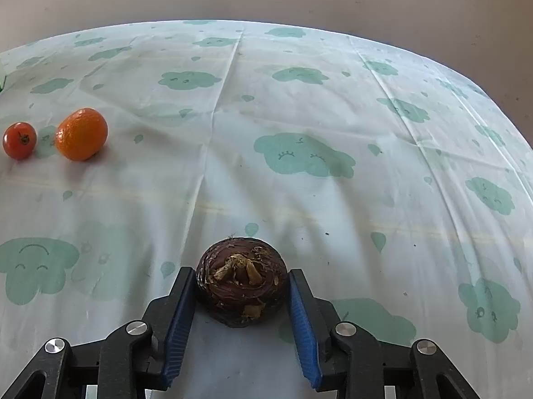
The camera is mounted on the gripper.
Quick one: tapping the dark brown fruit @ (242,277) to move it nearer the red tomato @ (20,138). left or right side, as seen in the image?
Right.
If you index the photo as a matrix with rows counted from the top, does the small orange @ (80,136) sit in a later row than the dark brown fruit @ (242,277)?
No.
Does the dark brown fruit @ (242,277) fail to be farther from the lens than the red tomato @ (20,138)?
Yes.
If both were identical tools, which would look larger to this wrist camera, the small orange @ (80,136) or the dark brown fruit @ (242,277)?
The dark brown fruit.
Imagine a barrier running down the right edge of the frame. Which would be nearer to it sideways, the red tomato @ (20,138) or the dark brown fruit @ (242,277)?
The dark brown fruit.
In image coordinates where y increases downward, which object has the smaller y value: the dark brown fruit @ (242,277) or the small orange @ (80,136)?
The small orange.
